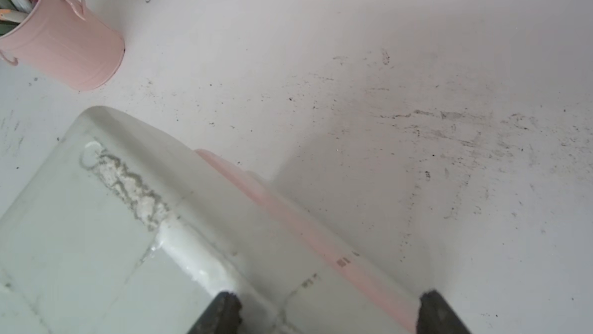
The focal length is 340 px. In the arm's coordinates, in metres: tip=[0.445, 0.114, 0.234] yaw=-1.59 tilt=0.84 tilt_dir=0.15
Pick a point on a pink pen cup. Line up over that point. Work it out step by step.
Pink pen cup: at (64, 41)
Going straight down, the gripper lands at: (323, 311)
Gap right in the picture ≈ -0.326 m
Gap up in the picture ≈ 0.219 m
Picture right, in the arm's axes = (cos(yaw), sin(yaw)) = (cos(-1.59), sin(-1.59)) = (-0.019, -1.000)
Picture up, in the arm's axes = (-sin(yaw), cos(yaw)) = (1.000, -0.019)
Move = gap right × picture right + gap up × picture up = -0.326 × (-0.019, -1.000) + 0.219 × (1.000, -0.019) = (0.225, 0.322) m
New position = tip + move = (0.445, 0.114) + (0.225, 0.322) = (0.670, 0.436) m
Length of the move = √(0.225² + 0.322²) = 0.393 m
Lined up to begin with (within 0.02 m)? 0.393 ≥ 0.02, so no
